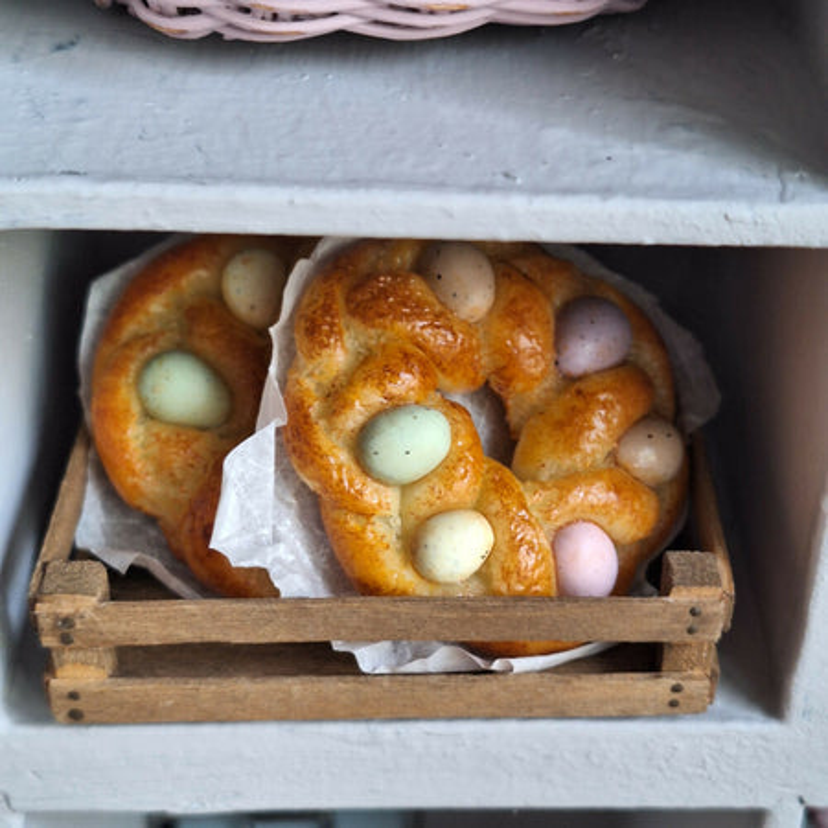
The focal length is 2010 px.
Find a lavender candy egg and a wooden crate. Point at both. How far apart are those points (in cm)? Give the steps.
Lavender candy egg: pixel (591, 335), depth ~ 15.6 cm
Wooden crate: pixel (317, 681), depth ~ 15.0 cm
Gap across the image ~ 3.4 cm
Depth gap = 15.6 - 15.0 = 0.6 cm
Straight-line distance = sqrt(gap across the image**2 + depth gap**2) = sqrt(3.4**2 + 0.6**2) = 3.5 cm
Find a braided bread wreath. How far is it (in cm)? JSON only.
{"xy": [435, 446], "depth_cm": 14.7}
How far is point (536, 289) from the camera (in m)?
0.16
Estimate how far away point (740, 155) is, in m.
0.14
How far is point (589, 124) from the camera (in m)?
0.14
